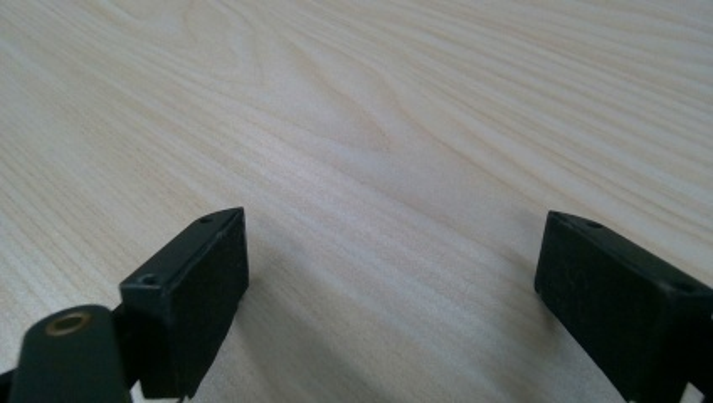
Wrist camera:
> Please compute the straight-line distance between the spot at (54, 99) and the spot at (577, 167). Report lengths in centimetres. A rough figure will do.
19 cm.
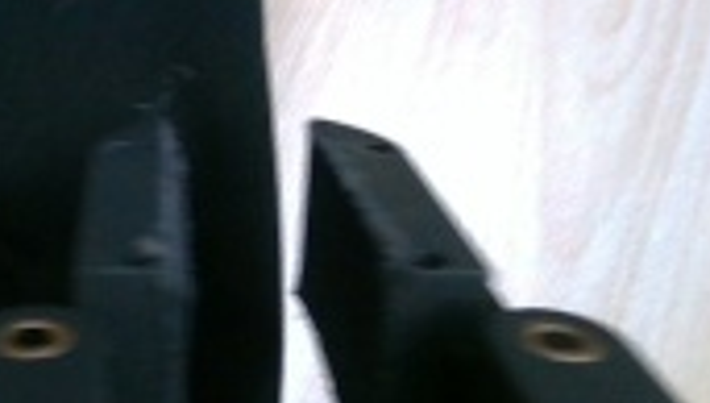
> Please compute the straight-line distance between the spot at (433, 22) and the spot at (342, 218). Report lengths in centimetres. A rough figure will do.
10 cm.
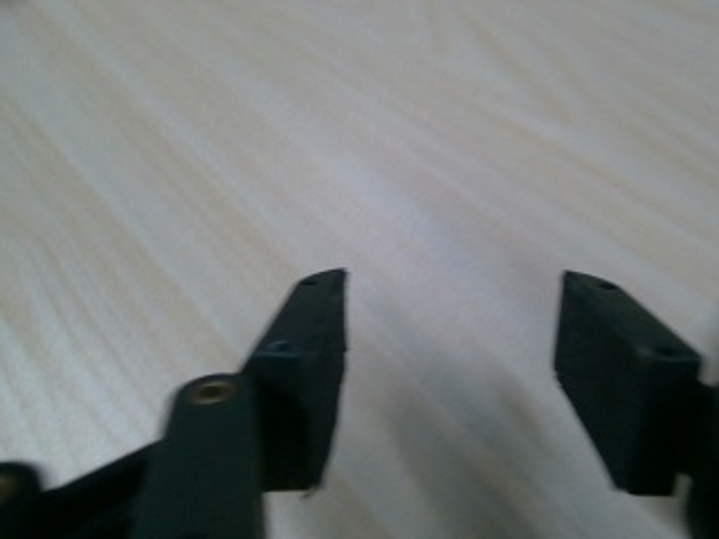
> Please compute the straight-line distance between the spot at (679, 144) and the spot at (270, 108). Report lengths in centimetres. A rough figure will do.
14 cm.
